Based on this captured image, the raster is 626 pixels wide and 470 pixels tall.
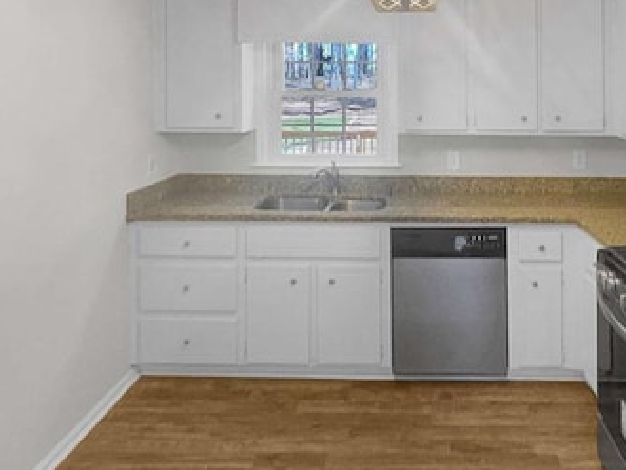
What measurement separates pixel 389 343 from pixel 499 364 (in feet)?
1.98

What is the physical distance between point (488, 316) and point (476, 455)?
1171 millimetres

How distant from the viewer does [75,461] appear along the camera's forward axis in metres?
3.96

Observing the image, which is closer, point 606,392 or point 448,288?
point 606,392

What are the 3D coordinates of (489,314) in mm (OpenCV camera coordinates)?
(941, 425, 4993)

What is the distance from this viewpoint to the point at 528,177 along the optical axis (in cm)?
571

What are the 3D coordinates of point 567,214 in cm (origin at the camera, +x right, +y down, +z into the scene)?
(133, -11, 494)

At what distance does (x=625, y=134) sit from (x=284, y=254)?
1.91 meters

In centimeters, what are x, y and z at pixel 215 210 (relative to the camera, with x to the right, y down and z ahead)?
(-53, -13, 524)

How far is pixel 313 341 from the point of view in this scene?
5.15 metres

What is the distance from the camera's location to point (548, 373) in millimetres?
5039

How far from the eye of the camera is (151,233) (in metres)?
5.15

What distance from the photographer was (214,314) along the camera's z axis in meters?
5.18

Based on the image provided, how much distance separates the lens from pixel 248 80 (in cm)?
571

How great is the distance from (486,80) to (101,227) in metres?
2.29

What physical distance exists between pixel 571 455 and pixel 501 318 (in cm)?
119

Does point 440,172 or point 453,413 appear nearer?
point 453,413

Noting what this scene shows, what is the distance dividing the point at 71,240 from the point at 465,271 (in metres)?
2.04

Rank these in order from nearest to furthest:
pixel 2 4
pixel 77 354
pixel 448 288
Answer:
1. pixel 2 4
2. pixel 77 354
3. pixel 448 288

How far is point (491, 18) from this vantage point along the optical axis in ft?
17.5

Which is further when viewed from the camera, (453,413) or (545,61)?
(545,61)

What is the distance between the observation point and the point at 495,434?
4219 mm

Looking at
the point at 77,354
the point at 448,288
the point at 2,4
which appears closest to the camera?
the point at 2,4
